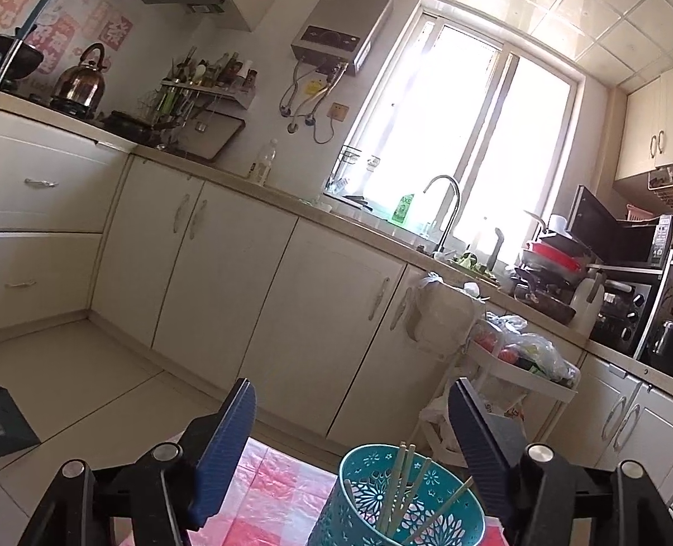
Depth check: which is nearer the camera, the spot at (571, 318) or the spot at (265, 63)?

The spot at (571, 318) is nearer the lens.

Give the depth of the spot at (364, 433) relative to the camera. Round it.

Maybe 109 centimeters.

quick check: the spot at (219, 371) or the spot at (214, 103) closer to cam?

The closer one is the spot at (219, 371).

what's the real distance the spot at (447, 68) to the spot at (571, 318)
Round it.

~146 centimeters

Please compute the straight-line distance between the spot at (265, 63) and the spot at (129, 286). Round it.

That's roughly 130 centimeters.

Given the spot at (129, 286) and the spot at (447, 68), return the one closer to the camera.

The closer one is the spot at (129, 286).

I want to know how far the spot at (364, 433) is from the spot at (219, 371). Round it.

It comes to 56 centimeters.

